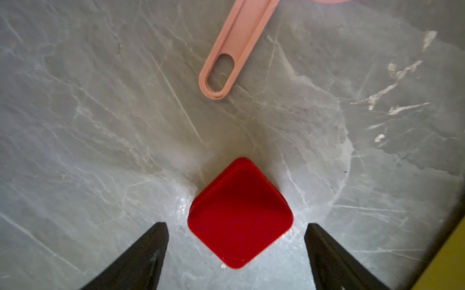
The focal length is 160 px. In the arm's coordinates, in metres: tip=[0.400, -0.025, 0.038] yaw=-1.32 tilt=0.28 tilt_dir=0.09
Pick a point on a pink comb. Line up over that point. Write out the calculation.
Pink comb: pixel (234, 50)
Going straight down, the gripper lands at: (233, 217)
Error right in the image ≈ 0.002 m
Error up in the image ≈ 0.101 m
Image right, in the arm's axes = (cos(yaw), sin(yaw)) = (cos(-1.32), sin(-1.32)) = (0.248, -0.969)
Image up, in the arm's axes = (-sin(yaw), cos(yaw)) = (0.969, 0.248)
Move = error right × image right + error up × image up = 0.002 × (0.248, -0.969) + 0.101 × (0.969, 0.248) = (0.098, 0.023) m
New position = tip + move = (0.400, -0.025) + (0.098, 0.023) = (0.498, -0.002) m
Length of the move = √(0.098² + 0.023²) = 0.101 m
Lined up before moving (within 0.02 m)? 0.101 ≥ 0.02, so no
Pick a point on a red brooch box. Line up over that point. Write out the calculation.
Red brooch box: pixel (240, 215)
Going straight down, the gripper lands at: (233, 217)
Error right in the image ≈ 0.004 m
Error up in the image ≈ 0.001 m
Image right, in the arm's axes = (cos(yaw), sin(yaw)) = (cos(-1.32), sin(-1.32)) = (0.248, -0.969)
Image up, in the arm's axes = (-sin(yaw), cos(yaw)) = (0.969, 0.248)
Move = error right × image right + error up × image up = 0.004 × (0.248, -0.969) + 0.001 × (0.969, 0.248) = (0.002, -0.004) m
New position = tip + move = (0.400, -0.025) + (0.002, -0.004) = (0.402, -0.029) m
Length of the move = √(0.002² + (-0.004)²) = 0.004 m
Lined up before moving (within 0.02 m)? 0.004 < 0.02, so yes
